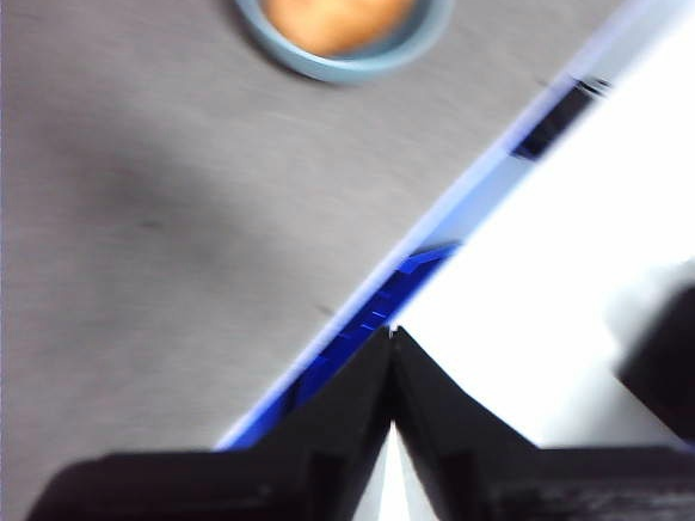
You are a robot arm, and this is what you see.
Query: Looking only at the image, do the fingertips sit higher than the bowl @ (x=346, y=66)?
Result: No.
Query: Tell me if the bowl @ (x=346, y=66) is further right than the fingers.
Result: No.
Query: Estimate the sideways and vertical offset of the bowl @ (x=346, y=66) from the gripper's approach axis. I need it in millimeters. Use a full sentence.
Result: To line the gripper up with the bowl @ (x=346, y=66) in its own frame, it should move 25 mm left and 54 mm up.
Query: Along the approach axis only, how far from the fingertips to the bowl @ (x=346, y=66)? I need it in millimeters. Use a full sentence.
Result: The forward offset of the bowl @ (x=346, y=66) from the gripper's fingertips along the gripper's pointing direction is 202 mm.
